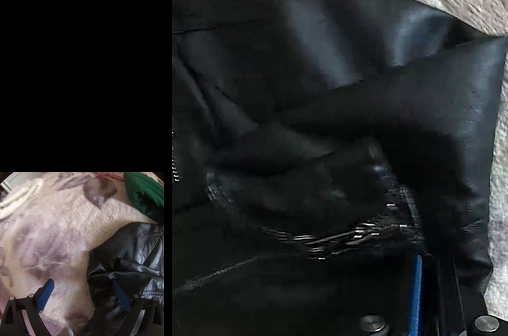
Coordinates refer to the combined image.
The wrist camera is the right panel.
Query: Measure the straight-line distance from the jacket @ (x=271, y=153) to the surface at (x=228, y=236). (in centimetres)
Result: approximately 4.6 cm
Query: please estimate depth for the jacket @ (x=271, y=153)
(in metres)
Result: approximately 0.120 m
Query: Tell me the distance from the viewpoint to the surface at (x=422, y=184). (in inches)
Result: approximately 4.2 in
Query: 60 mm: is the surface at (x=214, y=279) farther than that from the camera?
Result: yes
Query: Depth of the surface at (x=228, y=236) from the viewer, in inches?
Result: approximately 5.3 in
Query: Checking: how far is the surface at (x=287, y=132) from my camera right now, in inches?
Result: approximately 4.7 in
